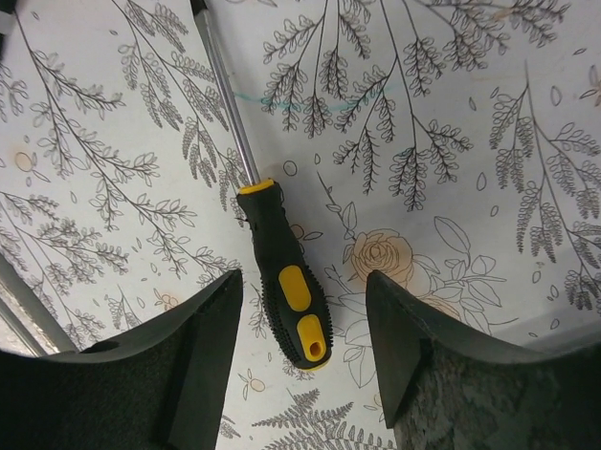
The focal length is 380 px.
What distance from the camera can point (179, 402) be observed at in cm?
7.6

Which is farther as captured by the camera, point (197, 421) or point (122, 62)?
point (122, 62)

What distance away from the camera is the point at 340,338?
179 millimetres

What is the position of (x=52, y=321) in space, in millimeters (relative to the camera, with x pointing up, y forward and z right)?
(-55, 210, -140)

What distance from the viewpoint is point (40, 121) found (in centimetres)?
16.8

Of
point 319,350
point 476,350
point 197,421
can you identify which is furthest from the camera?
point 319,350

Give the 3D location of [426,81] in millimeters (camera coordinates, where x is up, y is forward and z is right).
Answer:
(51, 134, 45)

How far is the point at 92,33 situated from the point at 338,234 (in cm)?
12.8

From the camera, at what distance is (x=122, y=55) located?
15.1 cm

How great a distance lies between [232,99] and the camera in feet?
0.484

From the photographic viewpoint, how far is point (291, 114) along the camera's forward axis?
0.146 meters

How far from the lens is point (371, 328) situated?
0.135 m

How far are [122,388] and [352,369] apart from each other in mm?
147

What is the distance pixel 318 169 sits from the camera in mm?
152

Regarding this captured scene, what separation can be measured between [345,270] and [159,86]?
11.0cm

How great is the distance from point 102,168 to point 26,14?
0.065m

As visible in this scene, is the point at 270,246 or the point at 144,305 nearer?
the point at 270,246

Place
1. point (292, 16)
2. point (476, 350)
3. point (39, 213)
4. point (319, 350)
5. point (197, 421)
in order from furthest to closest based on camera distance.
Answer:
point (39, 213), point (319, 350), point (292, 16), point (197, 421), point (476, 350)

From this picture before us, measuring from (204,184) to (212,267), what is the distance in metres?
0.041

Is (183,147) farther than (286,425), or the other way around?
(286,425)

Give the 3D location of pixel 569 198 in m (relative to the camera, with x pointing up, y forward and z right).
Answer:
(0.010, 0.138, 0.101)

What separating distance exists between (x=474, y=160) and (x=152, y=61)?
5.15 inches

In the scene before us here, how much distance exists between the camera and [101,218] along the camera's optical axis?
18.0 cm
